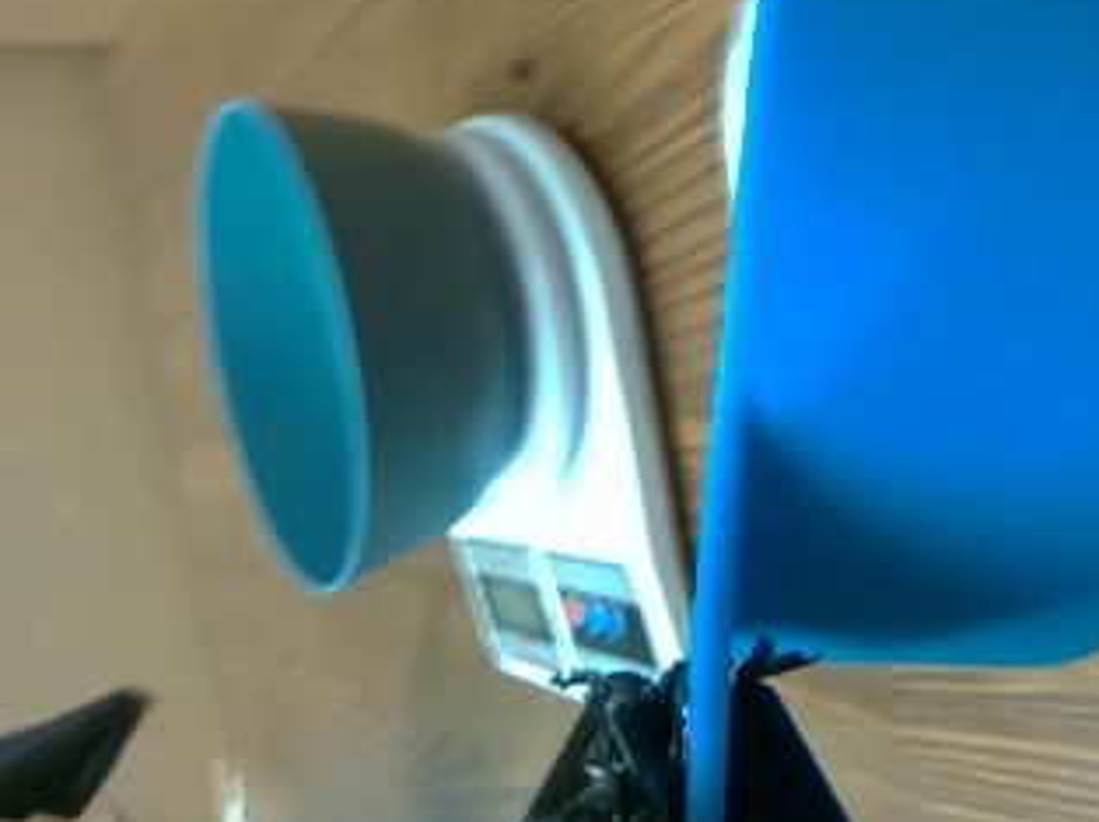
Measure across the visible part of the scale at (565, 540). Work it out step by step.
True size ≈ 20.3 cm
Opposite edges: (505, 116), (584, 670)
Apparent size = √((584 − 505)² + (670 − 116)²) = 560 px
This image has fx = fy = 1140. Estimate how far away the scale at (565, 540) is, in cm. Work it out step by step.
Distance = focal length × true size ÷ apparent size = 1140 × 20.3 ÷ 560 = 41.3 cm
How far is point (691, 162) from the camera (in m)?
0.35
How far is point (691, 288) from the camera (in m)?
0.36
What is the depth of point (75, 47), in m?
1.04
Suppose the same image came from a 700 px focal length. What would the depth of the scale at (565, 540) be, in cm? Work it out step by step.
Distance = focal length × true size ÷ apparent size = 700 × 20.3 ÷ 560 = 25.4 cm
